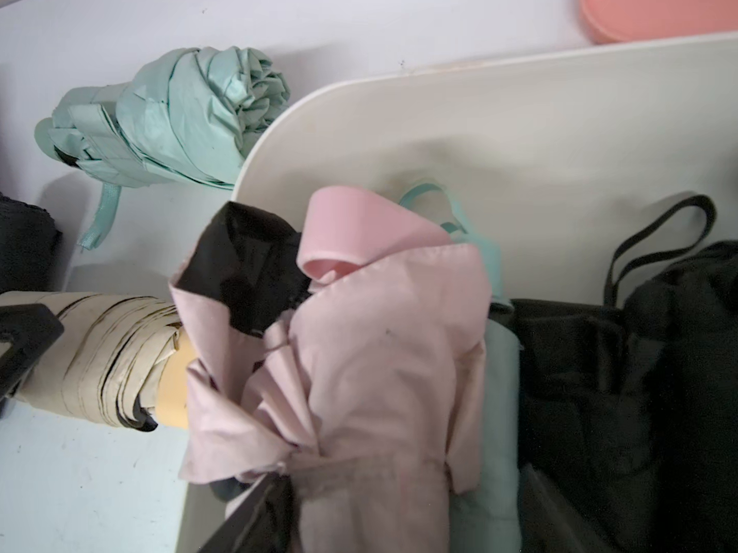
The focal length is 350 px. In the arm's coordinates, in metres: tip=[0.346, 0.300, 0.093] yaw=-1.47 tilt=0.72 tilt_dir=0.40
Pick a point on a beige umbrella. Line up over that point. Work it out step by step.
Beige umbrella: pixel (103, 355)
Spot straight below the gripper: (445, 438)
Offset right in the picture: about -0.182 m
Offset up in the picture: about 0.037 m
Picture right, in the arm's axes = (cos(yaw), sin(yaw)) = (cos(-1.47), sin(-1.47)) = (0.101, -0.995)
Picture up, in the arm's axes = (-sin(yaw), cos(yaw)) = (0.995, 0.101)
Move = offset right * picture right + offset up * picture up = -0.182 * (0.101, -0.995) + 0.037 * (0.995, 0.101) = (0.018, 0.185) m
New position = tip + move = (0.346, 0.300) + (0.018, 0.185) = (0.364, 0.485) m
Length of the move = sqrt(0.018^2 + 0.185^2) = 0.186 m
Lined up to begin with (within 0.02 m)? 0.186 >= 0.02, so no
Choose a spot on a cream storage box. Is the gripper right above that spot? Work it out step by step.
Cream storage box: pixel (495, 120)
Spot straight below the gripper: (445, 438)
Offset right in the picture: about 0.031 m
Offset up in the picture: about 0.126 m
Picture right, in the arm's axes = (cos(yaw), sin(yaw)) = (cos(-1.47), sin(-1.47)) = (0.101, -0.995)
Picture up, in the arm's axes = (-sin(yaw), cos(yaw)) = (0.995, 0.101)
Move = offset right * picture right + offset up * picture up = 0.031 * (0.101, -0.995) + 0.126 * (0.995, 0.101) = (0.129, -0.018) m
New position = tip + move = (0.346, 0.300) + (0.129, -0.018) = (0.475, 0.282) m
Length of the move = sqrt(0.129^2 + (-0.018)^2) = 0.130 m
Lined up (within 0.02 m)? 0.130 >= 0.02, so no
